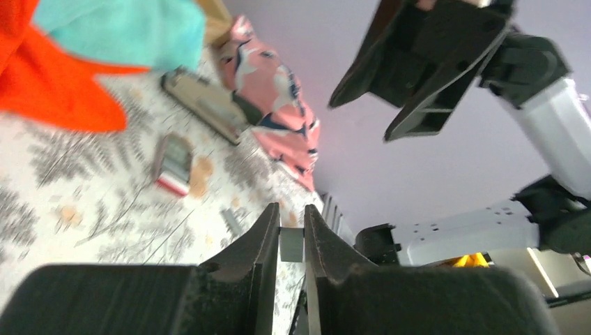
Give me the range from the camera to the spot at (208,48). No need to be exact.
60 centimetres
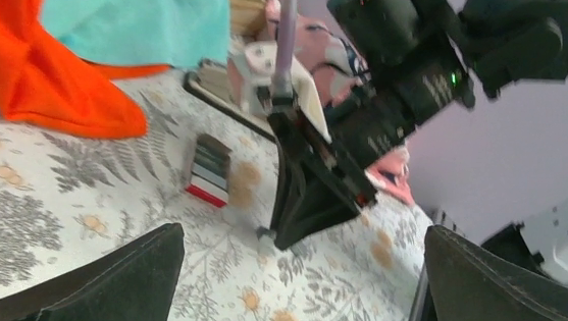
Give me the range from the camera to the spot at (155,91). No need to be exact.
45 centimetres
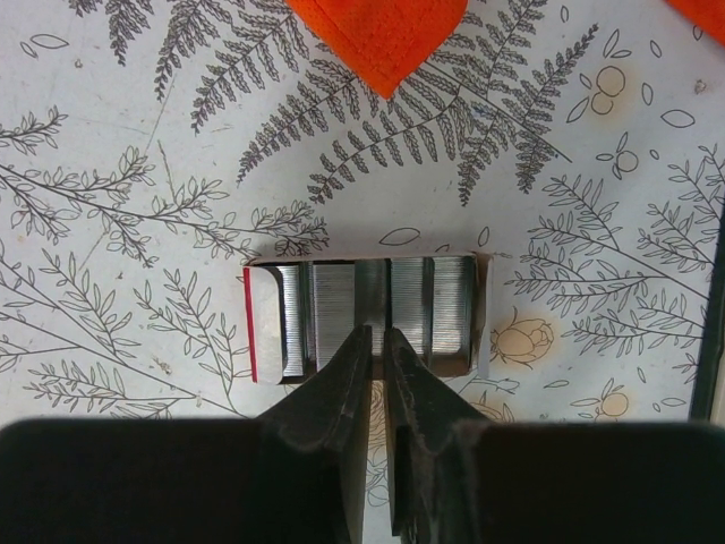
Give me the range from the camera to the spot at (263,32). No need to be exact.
13 centimetres
